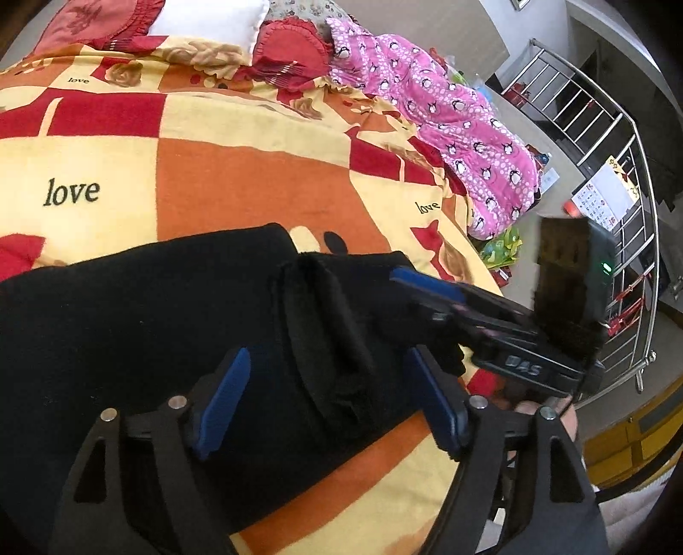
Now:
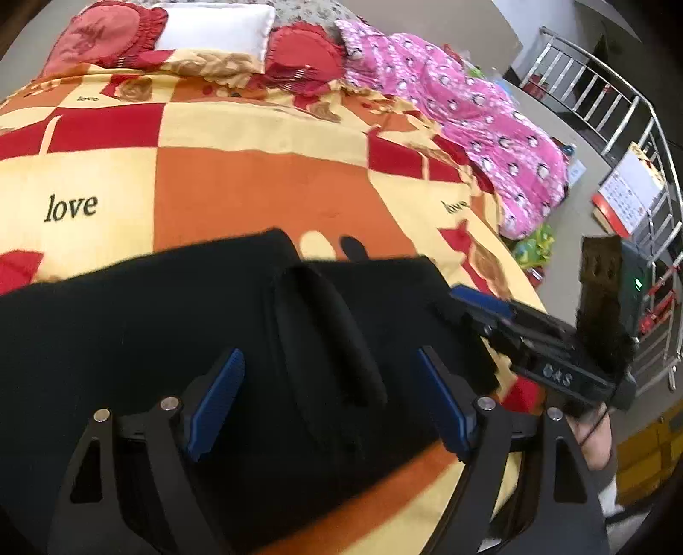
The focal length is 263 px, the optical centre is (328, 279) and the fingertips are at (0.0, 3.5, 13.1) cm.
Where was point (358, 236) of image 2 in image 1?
[340, 233]
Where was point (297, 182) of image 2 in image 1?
[288, 180]
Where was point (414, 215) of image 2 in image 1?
[390, 214]
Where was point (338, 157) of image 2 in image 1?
[325, 157]
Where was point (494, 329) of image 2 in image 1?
[449, 317]
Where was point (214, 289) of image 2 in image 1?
[223, 277]
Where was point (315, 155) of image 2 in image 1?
[304, 154]
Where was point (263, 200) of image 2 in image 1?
[257, 196]
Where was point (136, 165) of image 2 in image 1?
[138, 155]
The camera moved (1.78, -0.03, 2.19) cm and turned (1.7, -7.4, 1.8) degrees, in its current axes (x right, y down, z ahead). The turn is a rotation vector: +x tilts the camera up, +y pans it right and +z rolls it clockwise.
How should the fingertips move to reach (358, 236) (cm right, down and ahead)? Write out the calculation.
Same point in image 1: (340, 233)
Lens distortion: small
Without the rotation = (340, 233) rotated by (-1.7, 7.4, -1.8) degrees = (373, 240)
Parallax in x = 373 - 358 = 15 px
Pixels from centre = 373 - 328 = 45 px
Depth = (focal length · move right - pixels from centre · move ahead) / parallax = (263 · 1.78 - 45 · 2.19) / 15 = (468.14 - 98.55) / 15 = 369.59 / 15 = 24.6 cm
Right of the camera = (x - centre x) · depth / focal length = (358 - 328) · 24.6 / 263 = 2.8 cm
Down from the camera = (y - centre y) · depth / focal length = (236 - 279) · 24.6 / 263 = -4.0 cm
Offset = (right, down, depth) - fingertips = (2.8, -4.0, 24.6) - (0.0, 3.5, 13.1) = (2.8, -7.5, 11.5) cm
If I closed now, would that point be between the fingertips? no
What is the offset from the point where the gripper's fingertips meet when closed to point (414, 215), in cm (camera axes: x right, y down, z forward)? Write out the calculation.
Same point in image 1: (390, 214)
Lens distortion: too large to triangulate
Estimated depth ≈ 32.3 cm
Right of the camera ≈ 11.3 cm
Down from the camera ≈ -8.3 cm
Offset = (right, down, depth) - fingertips = (11.3, -8.3, 32.3) - (0.0, 3.5, 13.1) = (11.3, -11.8, 19.2) cm
If I closed now, would that point be between the fingertips? no
